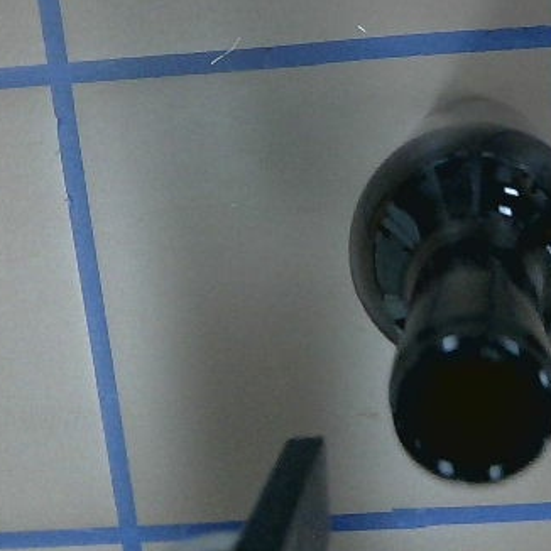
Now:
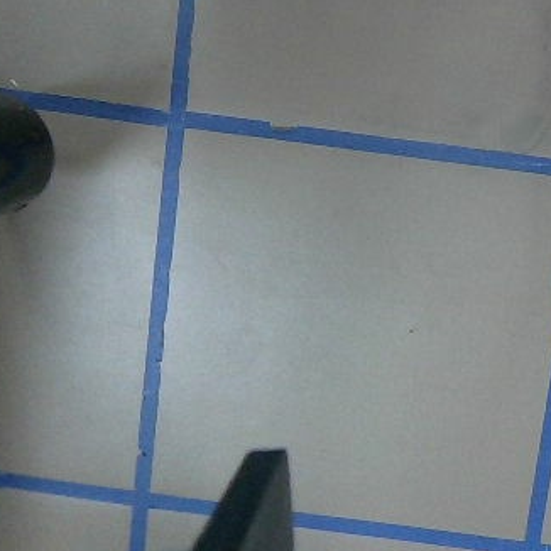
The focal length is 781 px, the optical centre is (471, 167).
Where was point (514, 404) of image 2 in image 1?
out of view
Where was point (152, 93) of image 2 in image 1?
[538, 8]
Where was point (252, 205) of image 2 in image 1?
out of view
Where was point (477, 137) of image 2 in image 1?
out of view
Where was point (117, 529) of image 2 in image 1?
out of view
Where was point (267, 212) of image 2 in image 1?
out of view
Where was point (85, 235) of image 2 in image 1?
hidden
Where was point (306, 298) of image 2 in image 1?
out of view
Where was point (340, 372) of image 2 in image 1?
out of view
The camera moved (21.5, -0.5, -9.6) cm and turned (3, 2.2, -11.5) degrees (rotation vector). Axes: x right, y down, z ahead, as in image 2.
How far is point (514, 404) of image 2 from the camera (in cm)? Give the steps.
Same point in image 1: out of view, so can't triangulate
Depth ≈ 47.5 cm
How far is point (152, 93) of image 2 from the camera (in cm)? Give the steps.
Same point in image 1: (538, 8)
Lens distortion: small
Without the rotation = (538, 8) rotated by (-3, -2.2, 11.5) degrees = (534, 64)
Shift in x = 534 − 152 = 382 px
Pixels from centre = 534 − 471 = 63 px
Depth = (focal length × move right − pixels from centre × move ahead) / shift = (781 × 21.5 − 63 × (-9.6)) / 382 = (16791.5 − (-604.8)) / 382 = 17396.3 / 382 = 45.5 cm
